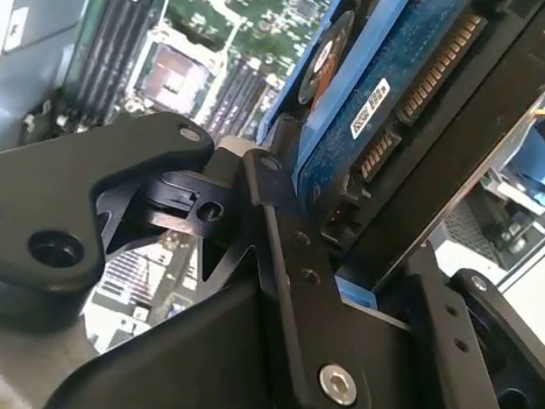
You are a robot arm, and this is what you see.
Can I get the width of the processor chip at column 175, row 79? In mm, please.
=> ~48 millimetres
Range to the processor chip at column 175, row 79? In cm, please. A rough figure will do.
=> ~44 centimetres
